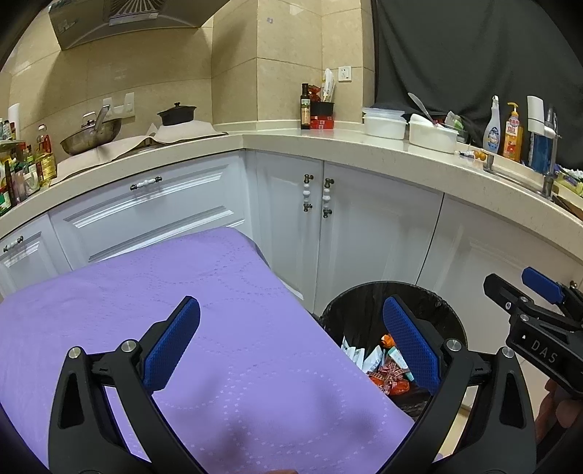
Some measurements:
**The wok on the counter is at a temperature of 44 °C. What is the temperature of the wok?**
44 °C

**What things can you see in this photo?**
I can see a covered table, robot gripper arms, a black bin with rubbish in it, kitchen cupboards, a counter with bottles, pans and white containers, a tap and a dark curtain.

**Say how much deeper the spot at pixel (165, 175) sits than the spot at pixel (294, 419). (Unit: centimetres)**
51.8

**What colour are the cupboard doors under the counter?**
The cupboard doors are white.

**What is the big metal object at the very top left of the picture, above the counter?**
A range hood.

